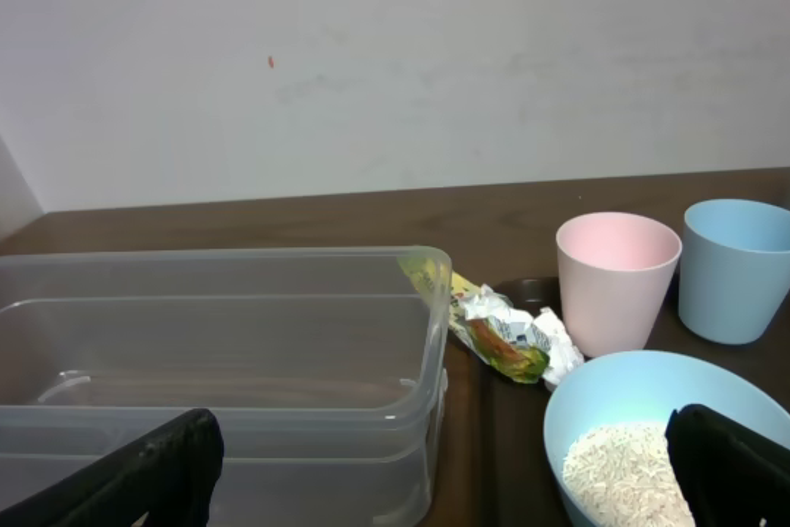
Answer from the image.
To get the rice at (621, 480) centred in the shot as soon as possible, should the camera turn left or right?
Right.
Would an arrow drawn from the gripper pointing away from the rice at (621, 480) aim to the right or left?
Left.
